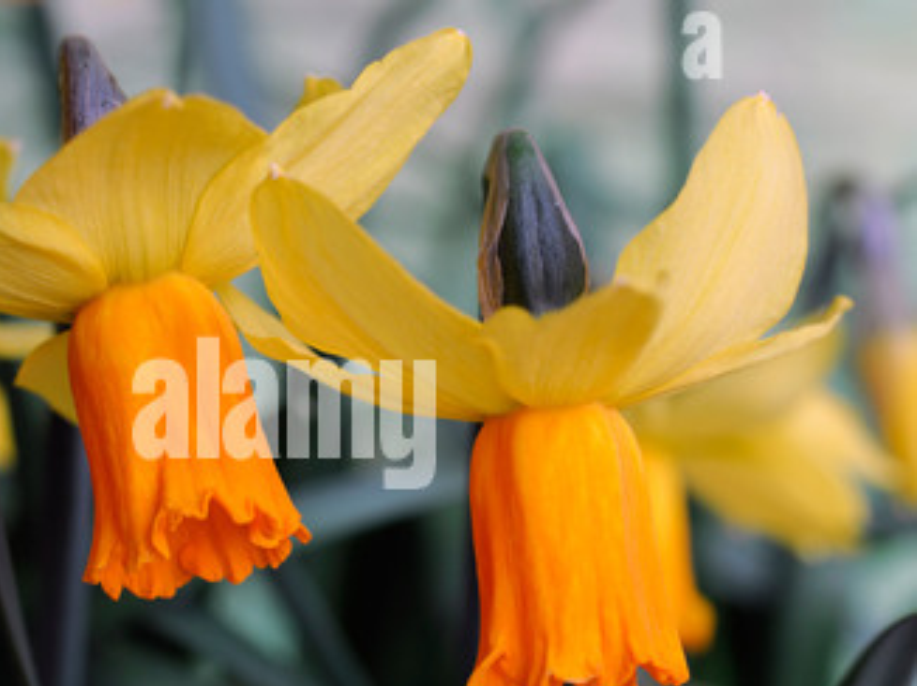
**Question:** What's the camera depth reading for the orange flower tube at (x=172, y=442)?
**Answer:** Around 6.4 in.

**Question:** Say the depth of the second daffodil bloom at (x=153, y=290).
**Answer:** Somewhere near 6.6 in.

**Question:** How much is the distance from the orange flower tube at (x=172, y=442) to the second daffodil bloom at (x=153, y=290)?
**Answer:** Best guess: 0.6 in.

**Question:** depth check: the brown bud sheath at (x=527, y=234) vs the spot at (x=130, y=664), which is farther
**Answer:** It's the spot at (x=130, y=664).

